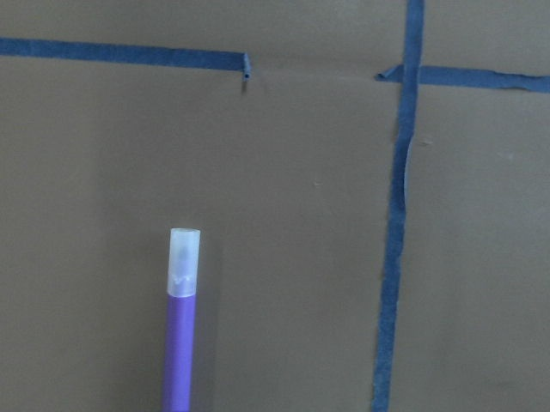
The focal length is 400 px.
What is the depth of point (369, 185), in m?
0.211
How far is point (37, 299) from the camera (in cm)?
21.2
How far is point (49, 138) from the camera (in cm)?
20.7
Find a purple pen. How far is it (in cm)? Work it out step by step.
Position in the image: (181, 352)
Endpoints: (167, 319), (194, 321)
Size in the image = √((194 − 167)² + (321 − 319)²) = 27 px
Physical size ≈ 1.5 cm
Depth = focal length × physical size ÷ size in the image = 400 × 1.5 ÷ 27 = 22.2 cm
